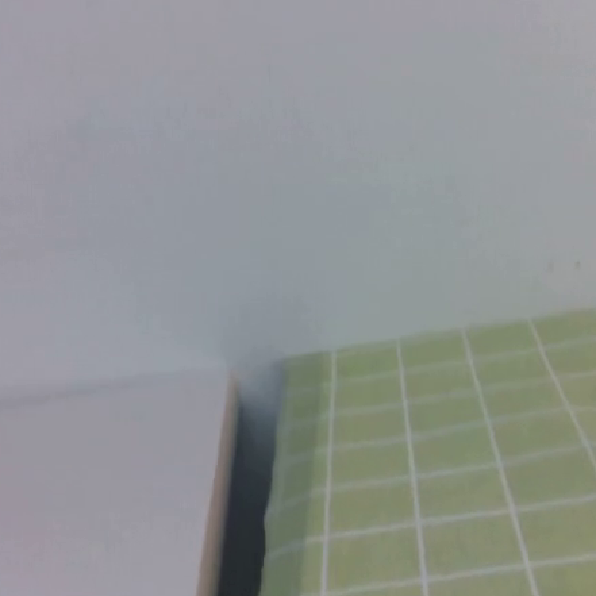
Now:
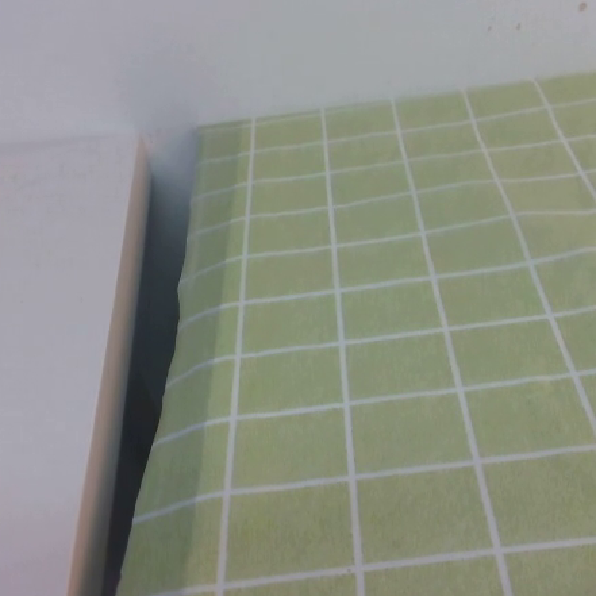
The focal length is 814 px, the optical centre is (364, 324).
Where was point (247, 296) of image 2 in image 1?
[331, 530]
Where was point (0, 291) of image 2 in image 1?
[101, 527]
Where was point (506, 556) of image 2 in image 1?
out of view
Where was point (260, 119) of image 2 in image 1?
[340, 351]
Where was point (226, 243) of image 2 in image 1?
[310, 475]
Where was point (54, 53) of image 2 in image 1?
[159, 303]
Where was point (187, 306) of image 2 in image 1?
[274, 540]
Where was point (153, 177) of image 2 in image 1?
[241, 405]
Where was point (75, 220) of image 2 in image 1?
[171, 455]
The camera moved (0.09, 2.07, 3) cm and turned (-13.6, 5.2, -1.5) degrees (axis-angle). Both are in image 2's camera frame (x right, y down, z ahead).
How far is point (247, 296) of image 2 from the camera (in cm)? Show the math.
In image 1: (331, 530)
Lens distortion: small
Without the rotation = (331, 530) rotated by (13.6, -5.2, 1.5) degrees = (256, 331)
Parallax in y = 331 − 296 = 35 px
Pixels from centre = 331 − 324 = 7 px
Depth = (focal length × move down − pixels from centre × move ahead) ÷ parallax = (814 × 2.07 − 7 × 3) ÷ 35 = (1684.98 − 21) ÷ 35 = 1663.98 ÷ 35 = 47.5 cm
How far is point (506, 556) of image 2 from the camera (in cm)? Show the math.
In image 1: out of view, so can't triangulate
Depth ≈ 31.7 cm
